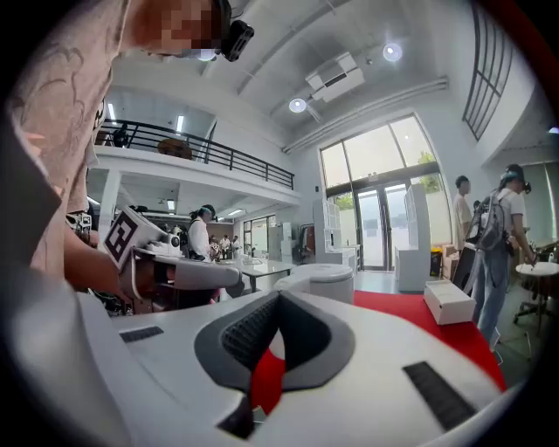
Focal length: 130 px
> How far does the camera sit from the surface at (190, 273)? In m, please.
0.108 metres or so.
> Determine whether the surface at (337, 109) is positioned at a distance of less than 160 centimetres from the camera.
no
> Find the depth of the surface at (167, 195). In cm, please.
Depth: 281.6 centimetres.
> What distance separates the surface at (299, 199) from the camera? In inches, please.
Depth: 162.2 inches.
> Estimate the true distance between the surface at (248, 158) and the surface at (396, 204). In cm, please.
About 392.7 centimetres, straight-line.
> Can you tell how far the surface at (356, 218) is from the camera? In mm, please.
I'd say 3223 millimetres.
